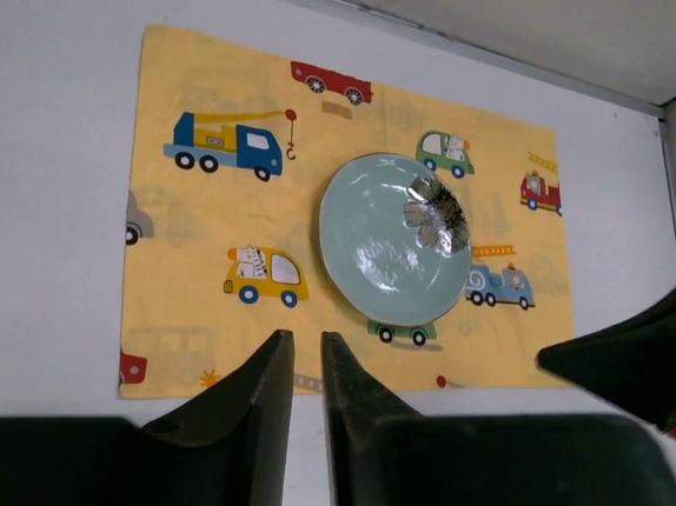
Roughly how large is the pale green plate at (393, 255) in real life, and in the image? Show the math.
Real size ≈ 19.7 cm
Opposite edges: (395, 154), (395, 324)
Size in pixels = 324 - 154 = 170 px
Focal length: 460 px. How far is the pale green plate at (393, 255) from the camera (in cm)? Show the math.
Depth = focal length · real size / size in pixels = 460 · 19.7 / 170 = 53.3 cm
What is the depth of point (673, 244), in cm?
74.8
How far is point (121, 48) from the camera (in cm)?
44.4
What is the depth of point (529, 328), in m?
0.59
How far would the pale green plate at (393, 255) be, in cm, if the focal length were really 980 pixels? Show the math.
Depth = focal length · real size / size in pixels = 980 · 19.7 / 170 = 113.6 cm
